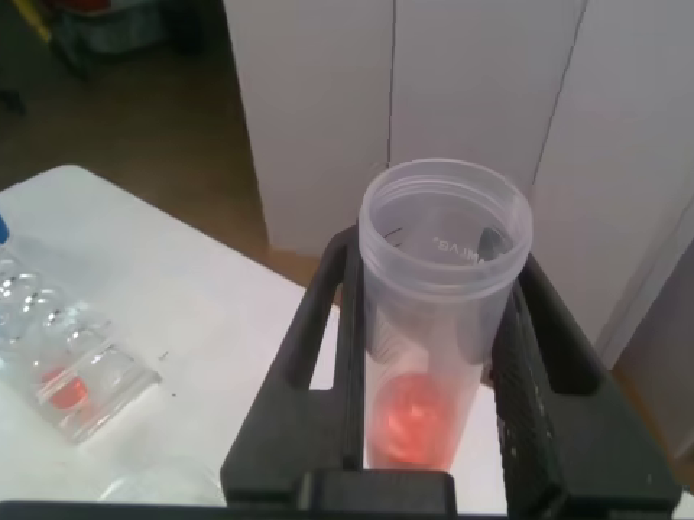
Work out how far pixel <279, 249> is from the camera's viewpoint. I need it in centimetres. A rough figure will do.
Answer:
About 167 cm.
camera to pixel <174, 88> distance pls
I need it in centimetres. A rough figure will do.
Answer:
Pixel <174, 88> sits about 265 cm away.
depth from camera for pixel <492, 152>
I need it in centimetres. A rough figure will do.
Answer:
108 cm from the camera.
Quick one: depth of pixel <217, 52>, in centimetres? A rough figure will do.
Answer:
I'd say 296 cm.
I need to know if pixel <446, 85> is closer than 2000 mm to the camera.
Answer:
yes
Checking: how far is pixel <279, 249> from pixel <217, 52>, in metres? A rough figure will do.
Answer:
Looks like 1.87 m.
